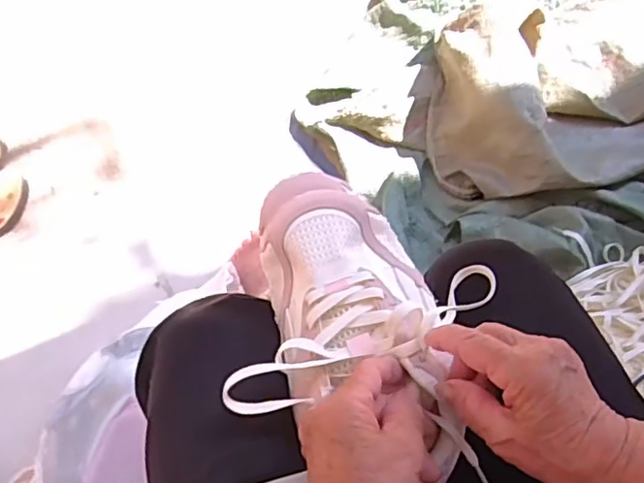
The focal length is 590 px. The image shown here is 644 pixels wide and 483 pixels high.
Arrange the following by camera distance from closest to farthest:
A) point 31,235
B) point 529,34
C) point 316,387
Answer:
point 316,387, point 529,34, point 31,235

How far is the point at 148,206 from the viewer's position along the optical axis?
0.93m

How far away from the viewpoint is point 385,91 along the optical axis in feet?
2.97

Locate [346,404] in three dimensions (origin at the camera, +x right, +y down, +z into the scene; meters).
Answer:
(0.014, 0.085, 0.305)

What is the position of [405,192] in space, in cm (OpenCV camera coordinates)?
(12.5, -7.0, 84.4)

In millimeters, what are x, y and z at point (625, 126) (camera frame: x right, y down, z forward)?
(448, -173, 807)

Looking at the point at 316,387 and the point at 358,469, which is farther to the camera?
the point at 316,387

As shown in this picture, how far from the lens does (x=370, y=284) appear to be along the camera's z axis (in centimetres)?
38.8

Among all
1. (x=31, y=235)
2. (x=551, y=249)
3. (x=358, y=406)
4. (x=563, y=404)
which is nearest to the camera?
(x=563, y=404)

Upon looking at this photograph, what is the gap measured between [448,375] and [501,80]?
0.53m

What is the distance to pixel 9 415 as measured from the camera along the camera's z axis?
835 mm

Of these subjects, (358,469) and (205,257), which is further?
(205,257)

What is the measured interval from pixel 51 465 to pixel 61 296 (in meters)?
0.35

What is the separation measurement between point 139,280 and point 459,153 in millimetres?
476

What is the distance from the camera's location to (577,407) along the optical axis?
0.922ft

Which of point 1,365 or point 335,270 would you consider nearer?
point 335,270

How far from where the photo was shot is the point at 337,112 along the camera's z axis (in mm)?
894

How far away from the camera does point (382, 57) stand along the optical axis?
3.142ft

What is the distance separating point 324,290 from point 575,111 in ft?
2.03

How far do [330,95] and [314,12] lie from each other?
0.618 feet

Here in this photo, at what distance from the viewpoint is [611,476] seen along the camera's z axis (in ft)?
0.87

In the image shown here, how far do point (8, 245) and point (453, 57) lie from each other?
67.2 centimetres

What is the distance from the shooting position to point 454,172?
823 mm
